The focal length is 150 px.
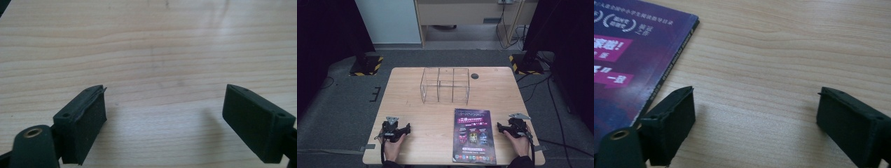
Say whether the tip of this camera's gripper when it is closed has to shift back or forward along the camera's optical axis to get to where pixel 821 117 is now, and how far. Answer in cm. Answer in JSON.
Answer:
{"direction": "back", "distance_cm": 2.7}

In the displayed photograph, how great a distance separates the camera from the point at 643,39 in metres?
0.125

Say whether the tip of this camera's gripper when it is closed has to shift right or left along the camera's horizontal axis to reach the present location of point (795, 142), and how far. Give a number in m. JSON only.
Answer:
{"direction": "right", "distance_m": 0.025}

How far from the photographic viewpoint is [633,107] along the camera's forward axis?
0.099m

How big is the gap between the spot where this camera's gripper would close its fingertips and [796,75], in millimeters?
36

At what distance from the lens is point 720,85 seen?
11.5 cm

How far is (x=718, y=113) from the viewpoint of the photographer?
105mm

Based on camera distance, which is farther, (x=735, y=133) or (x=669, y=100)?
(x=735, y=133)

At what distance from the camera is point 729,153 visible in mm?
94

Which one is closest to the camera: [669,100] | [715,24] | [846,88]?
[669,100]

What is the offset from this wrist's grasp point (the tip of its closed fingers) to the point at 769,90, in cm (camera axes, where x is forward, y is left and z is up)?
(0.1, -1.1, 0.2)

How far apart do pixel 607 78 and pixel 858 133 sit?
153 millimetres

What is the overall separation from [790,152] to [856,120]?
4.6 cm

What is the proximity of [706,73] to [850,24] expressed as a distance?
141 millimetres

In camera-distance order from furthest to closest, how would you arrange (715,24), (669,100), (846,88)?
(715,24) > (846,88) > (669,100)

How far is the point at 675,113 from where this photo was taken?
0.217ft

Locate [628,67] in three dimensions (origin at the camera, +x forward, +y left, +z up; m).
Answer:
(0.112, 0.084, 0.012)

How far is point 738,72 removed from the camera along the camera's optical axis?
120 millimetres

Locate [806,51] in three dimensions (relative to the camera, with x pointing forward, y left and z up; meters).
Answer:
(0.129, -0.055, 0.028)

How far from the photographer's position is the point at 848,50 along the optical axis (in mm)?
129

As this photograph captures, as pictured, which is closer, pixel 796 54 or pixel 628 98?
pixel 628 98

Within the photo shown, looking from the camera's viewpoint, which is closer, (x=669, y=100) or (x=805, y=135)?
(x=669, y=100)

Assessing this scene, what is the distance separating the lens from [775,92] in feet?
0.368

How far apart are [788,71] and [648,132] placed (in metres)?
0.099

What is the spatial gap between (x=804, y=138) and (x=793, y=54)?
0.067 m

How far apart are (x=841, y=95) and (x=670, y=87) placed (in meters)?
0.110

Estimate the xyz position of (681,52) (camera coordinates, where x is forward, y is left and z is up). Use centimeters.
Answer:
(12.7, 5.1, 2.6)
